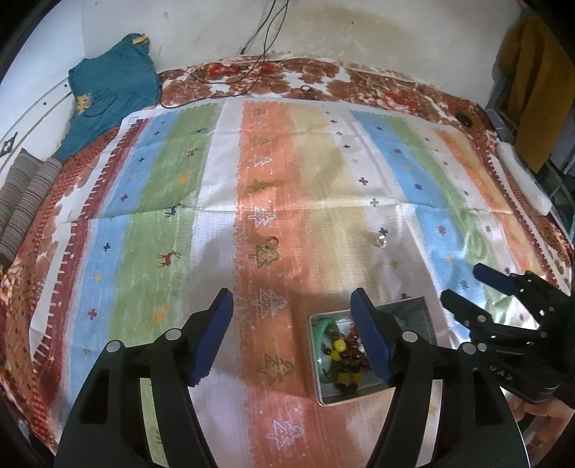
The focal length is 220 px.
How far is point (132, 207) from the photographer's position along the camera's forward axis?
316 millimetres

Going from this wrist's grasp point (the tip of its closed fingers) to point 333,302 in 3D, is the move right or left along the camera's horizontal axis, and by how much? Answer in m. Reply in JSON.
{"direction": "right", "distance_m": 0.054}

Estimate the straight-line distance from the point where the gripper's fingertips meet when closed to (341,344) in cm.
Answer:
13.2

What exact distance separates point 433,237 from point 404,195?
0.333 feet

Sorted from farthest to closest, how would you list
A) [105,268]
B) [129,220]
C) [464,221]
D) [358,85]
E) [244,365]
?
[358,85] → [464,221] → [129,220] → [105,268] → [244,365]

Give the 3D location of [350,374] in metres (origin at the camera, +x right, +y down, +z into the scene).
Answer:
(0.069, 0.158, 0.213)

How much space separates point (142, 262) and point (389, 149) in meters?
0.560

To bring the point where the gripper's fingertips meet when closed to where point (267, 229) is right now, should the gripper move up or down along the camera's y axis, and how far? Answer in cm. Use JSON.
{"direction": "up", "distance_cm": 4.7}

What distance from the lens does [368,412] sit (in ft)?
0.617

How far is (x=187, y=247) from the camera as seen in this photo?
0.288 metres

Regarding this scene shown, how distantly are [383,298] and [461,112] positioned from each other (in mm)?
1039

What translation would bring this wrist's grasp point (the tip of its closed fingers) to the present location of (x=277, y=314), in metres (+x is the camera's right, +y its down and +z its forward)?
(-0.016, 0.057, 0.124)

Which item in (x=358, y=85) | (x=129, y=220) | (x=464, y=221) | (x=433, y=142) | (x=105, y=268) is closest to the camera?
(x=105, y=268)

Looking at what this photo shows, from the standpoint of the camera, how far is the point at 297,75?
0.648 metres

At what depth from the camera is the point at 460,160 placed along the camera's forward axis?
52.9 centimetres

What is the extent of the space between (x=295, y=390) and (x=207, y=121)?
571 mm

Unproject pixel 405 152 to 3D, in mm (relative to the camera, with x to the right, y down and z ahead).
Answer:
(292, -216, 482)

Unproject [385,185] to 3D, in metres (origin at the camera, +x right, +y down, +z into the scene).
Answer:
(0.181, -0.100, 0.394)

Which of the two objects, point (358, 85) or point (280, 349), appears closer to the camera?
point (280, 349)

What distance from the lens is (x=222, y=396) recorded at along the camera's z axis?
18.7 cm

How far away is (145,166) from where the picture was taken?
376mm

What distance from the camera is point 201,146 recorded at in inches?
16.16

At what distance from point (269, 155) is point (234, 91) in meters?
0.376

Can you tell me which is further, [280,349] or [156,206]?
[156,206]

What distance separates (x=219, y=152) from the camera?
1.319ft

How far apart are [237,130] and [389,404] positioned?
56.6cm

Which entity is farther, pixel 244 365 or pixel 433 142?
pixel 433 142
